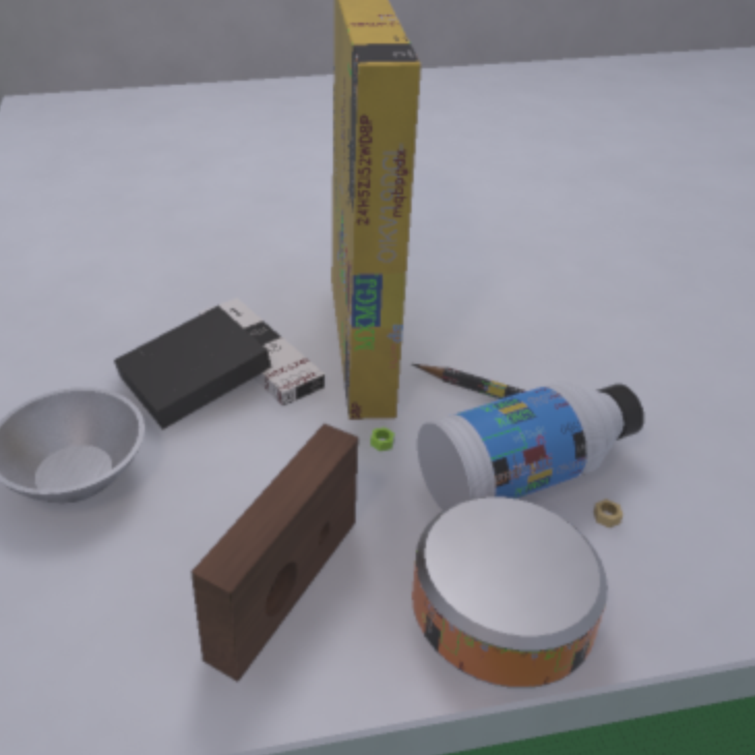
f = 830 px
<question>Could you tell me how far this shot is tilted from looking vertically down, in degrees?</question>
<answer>~52 degrees</answer>
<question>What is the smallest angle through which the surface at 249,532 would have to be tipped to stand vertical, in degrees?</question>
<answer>~90 degrees</answer>
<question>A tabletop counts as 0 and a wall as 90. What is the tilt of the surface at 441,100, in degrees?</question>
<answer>~0 degrees</answer>
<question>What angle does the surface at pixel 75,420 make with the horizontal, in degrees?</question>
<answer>~52 degrees</answer>
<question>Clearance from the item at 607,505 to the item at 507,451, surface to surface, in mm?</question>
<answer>~16 mm</answer>
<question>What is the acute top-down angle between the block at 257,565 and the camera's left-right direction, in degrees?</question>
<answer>~62 degrees</answer>
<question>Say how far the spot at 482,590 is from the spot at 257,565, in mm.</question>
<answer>~100 mm</answer>
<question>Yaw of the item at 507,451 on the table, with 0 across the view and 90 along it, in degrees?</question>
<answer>~28 degrees</answer>
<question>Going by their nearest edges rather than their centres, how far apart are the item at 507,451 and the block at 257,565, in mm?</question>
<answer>~47 mm</answer>
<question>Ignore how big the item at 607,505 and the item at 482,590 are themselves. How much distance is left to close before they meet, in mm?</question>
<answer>~38 mm</answer>
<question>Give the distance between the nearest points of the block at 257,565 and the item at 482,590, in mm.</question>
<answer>~42 mm</answer>
